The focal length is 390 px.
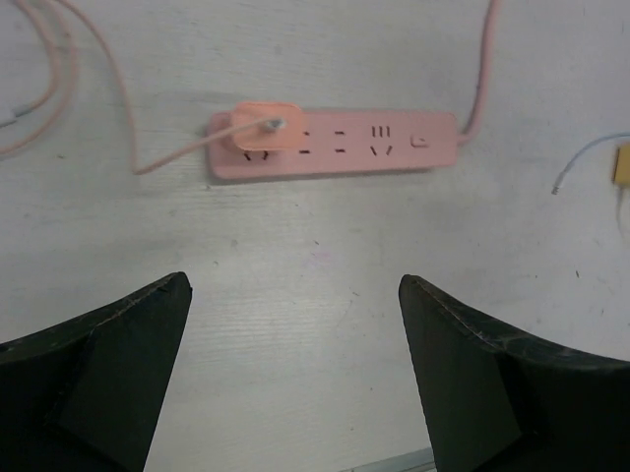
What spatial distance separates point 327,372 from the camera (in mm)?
324

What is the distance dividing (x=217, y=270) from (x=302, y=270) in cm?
6.8

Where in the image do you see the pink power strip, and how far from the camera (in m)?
(340, 149), 0.287 m

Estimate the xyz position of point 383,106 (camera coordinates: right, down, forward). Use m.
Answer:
(0.065, -0.114, 0.329)

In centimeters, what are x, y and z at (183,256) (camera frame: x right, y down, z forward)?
(-9.0, 1.2, 28.0)

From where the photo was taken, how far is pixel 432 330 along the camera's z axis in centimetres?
11.2

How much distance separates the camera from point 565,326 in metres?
0.42

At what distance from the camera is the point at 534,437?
0.06m

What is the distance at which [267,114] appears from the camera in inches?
8.71

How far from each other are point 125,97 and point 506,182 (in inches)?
13.54

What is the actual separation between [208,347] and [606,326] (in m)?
0.45

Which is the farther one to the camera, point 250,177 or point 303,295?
point 303,295

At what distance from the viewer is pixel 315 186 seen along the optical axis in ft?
1.02

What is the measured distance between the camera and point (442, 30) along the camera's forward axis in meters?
0.34

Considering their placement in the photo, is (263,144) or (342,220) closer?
(263,144)

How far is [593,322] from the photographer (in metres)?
0.43

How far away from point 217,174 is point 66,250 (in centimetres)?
11.2

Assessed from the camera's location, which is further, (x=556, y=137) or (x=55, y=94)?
(x=556, y=137)
